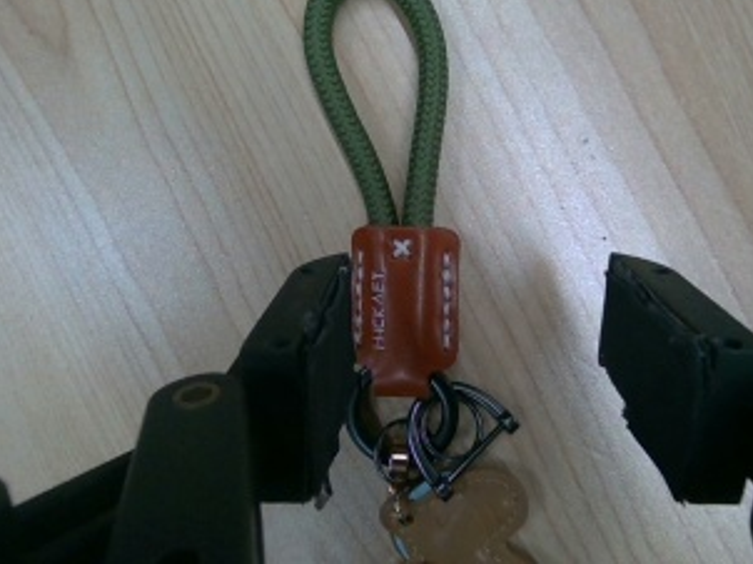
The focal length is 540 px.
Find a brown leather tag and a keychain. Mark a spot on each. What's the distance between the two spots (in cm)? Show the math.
Brown leather tag: pixel (462, 530), depth ≈ 13.0 cm
Keychain: pixel (405, 250), depth ≈ 12.2 cm
Difference in the image plane ≈ 6.8 cm
Depth difference = 13.0 - 12.2 = 0.8 cm
Straight-line distance = √(difference in the image plane² + depth difference²) = √(6.8² + 0.8²) = 6.8 cm
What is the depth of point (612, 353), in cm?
9.7
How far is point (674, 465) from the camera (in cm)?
7.7
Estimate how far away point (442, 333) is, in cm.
12.4
